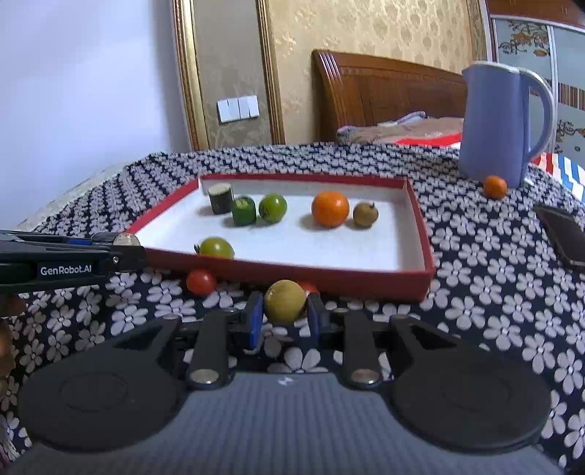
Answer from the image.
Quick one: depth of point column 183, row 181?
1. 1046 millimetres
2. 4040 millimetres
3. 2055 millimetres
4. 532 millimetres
4.
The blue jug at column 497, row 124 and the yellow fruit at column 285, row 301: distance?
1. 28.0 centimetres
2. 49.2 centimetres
2.
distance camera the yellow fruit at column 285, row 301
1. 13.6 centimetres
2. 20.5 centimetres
1.
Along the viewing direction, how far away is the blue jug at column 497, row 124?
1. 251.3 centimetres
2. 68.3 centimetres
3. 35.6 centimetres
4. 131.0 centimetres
3.
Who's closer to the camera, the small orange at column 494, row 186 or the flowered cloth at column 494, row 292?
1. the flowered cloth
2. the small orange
1.
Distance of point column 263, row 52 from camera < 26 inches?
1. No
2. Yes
1.
